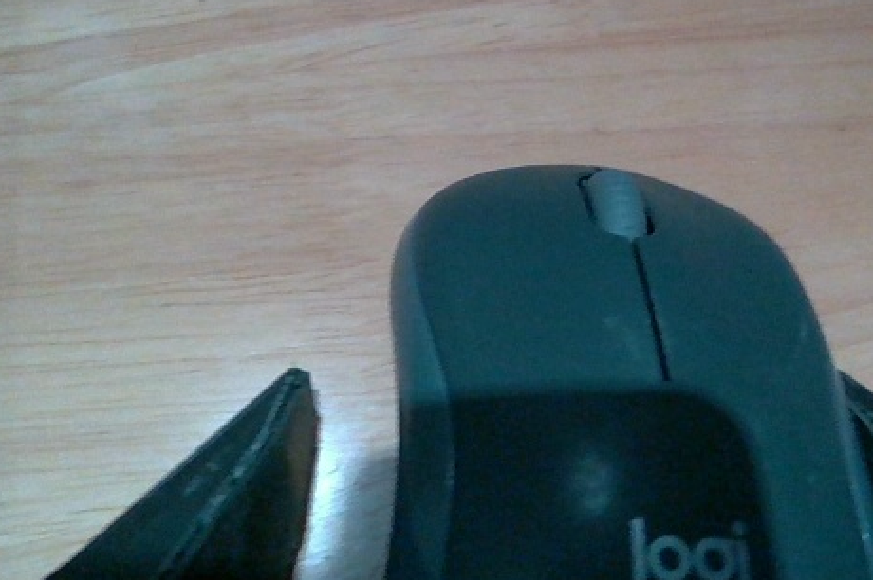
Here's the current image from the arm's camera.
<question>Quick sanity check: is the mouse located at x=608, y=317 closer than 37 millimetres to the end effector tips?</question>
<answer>Yes</answer>
